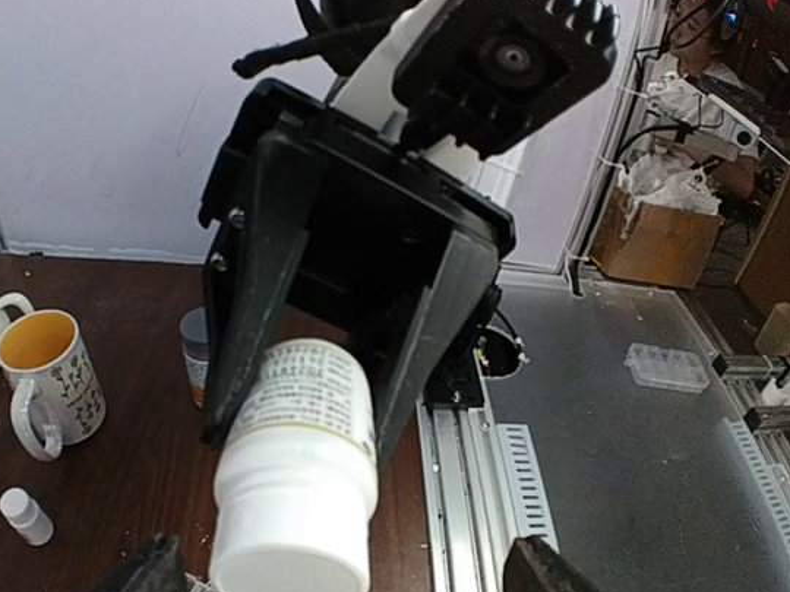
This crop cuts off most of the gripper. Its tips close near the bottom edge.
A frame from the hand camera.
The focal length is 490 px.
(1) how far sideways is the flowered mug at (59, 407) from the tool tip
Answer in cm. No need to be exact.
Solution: 27 to the left
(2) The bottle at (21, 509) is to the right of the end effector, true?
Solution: no
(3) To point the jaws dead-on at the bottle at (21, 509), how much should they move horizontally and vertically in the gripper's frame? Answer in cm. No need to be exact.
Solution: 27 to the left, 20 down
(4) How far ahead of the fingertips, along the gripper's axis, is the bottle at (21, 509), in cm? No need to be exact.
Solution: 17
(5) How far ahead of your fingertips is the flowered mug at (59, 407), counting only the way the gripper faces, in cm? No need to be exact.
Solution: 27
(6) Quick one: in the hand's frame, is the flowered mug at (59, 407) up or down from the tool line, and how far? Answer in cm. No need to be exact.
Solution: 17 down
